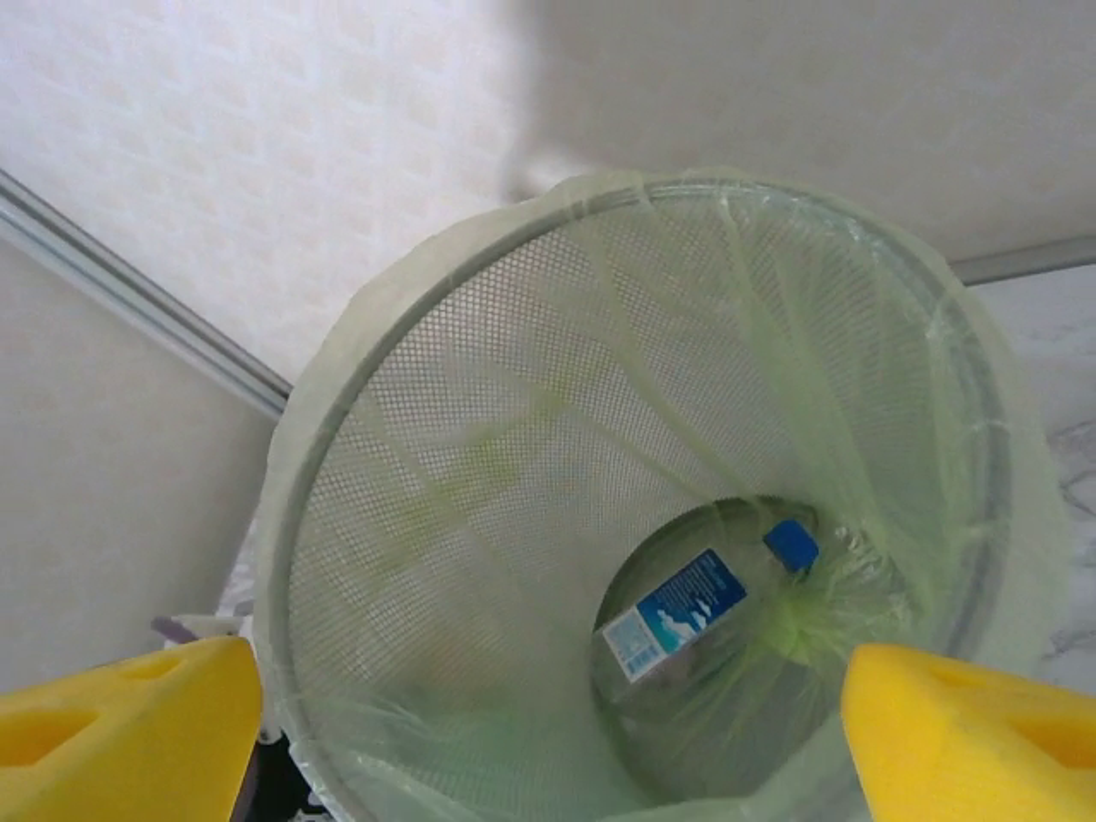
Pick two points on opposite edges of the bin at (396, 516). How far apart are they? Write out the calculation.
True size ≈ 28.1 cm
Edges: (261, 496), (1059, 496)
Size in the image = 1059 - 261 = 798 px
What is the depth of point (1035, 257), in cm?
50.0
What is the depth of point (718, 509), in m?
0.480
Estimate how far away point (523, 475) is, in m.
0.397
